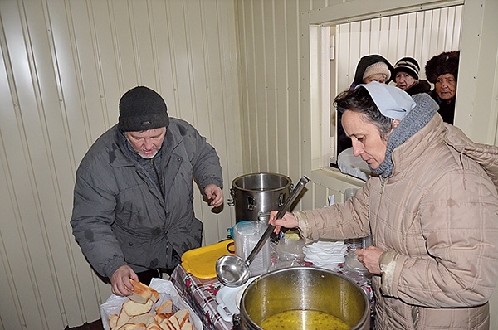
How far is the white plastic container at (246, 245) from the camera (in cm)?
150.2
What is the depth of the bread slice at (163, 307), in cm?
141.0
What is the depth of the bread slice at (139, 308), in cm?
137.5
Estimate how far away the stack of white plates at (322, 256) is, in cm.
155.4
